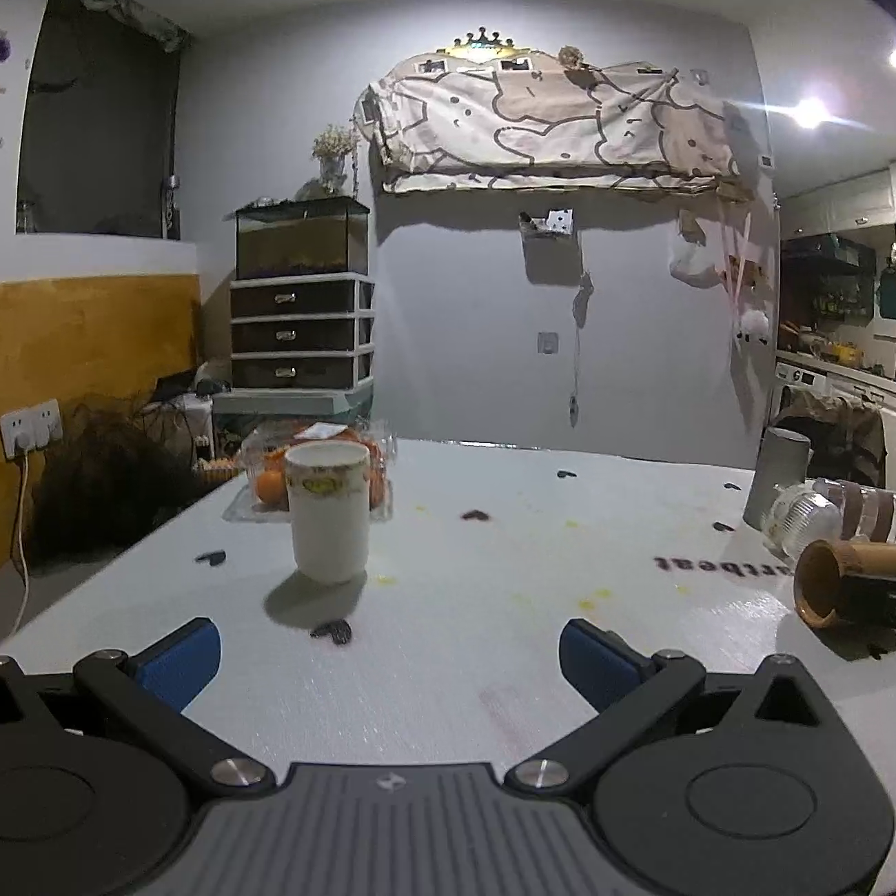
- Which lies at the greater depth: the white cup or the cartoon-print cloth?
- The cartoon-print cloth.
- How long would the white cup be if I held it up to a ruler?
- 4.4 inches.
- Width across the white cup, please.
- 2.3 inches.
